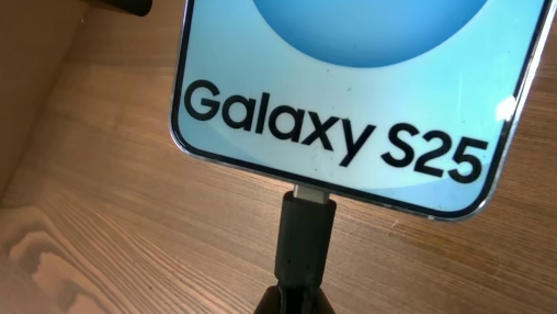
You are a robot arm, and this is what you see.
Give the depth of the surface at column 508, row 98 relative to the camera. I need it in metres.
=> 0.063 meters.
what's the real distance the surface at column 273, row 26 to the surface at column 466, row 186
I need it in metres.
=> 0.050 meters.
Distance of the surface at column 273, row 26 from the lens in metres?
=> 0.075 meters.
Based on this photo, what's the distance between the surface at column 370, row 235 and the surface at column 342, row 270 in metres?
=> 0.042 meters.
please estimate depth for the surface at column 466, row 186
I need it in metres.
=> 0.066 meters.
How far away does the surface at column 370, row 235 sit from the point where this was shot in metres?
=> 0.325 meters.
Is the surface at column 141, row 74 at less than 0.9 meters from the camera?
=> Yes.
